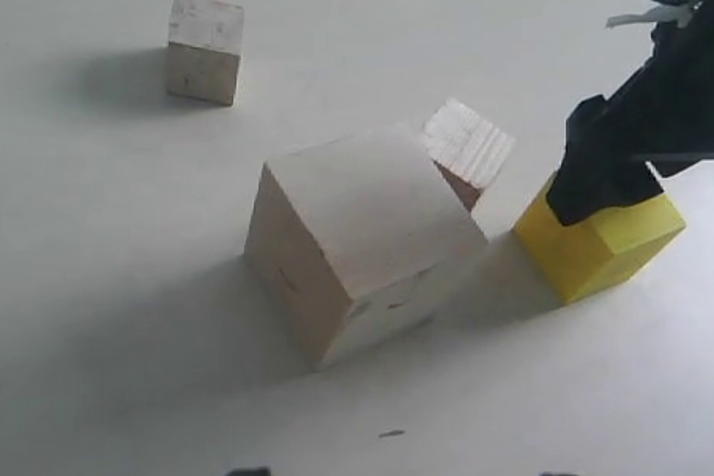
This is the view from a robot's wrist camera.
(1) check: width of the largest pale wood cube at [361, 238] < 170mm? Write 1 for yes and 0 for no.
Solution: 1
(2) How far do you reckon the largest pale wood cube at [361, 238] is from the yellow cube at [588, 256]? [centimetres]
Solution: 14.9cm
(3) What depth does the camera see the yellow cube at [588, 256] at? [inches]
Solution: 17.0in
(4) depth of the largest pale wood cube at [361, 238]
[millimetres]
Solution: 346mm
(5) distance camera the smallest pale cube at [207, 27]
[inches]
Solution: 16.9in
